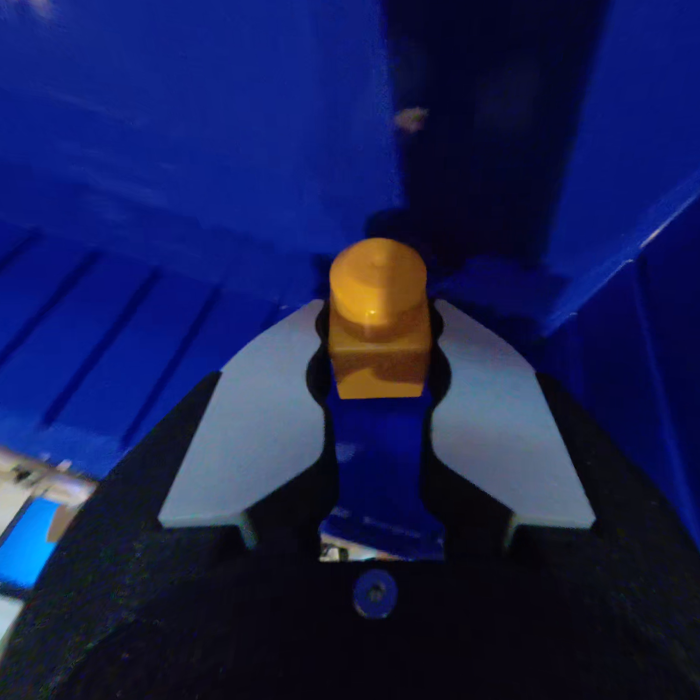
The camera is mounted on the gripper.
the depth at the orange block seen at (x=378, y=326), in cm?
Roughly 10 centimeters
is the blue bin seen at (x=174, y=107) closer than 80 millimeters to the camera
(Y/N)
N
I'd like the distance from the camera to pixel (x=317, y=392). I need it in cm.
Roughly 10 centimeters
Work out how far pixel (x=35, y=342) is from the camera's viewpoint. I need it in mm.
Roughly 176 millimeters
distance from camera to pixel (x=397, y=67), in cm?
Roughly 10 centimeters
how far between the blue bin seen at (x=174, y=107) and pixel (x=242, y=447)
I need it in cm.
Roughly 12 centimeters
